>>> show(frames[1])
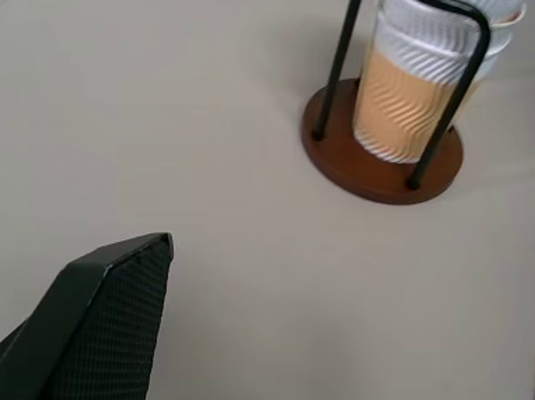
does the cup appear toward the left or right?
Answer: right
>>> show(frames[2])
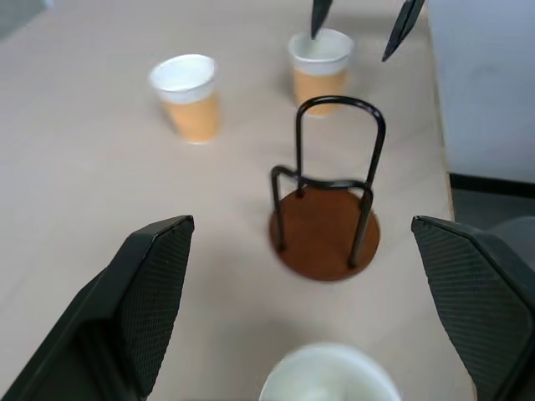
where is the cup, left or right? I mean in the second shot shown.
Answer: left
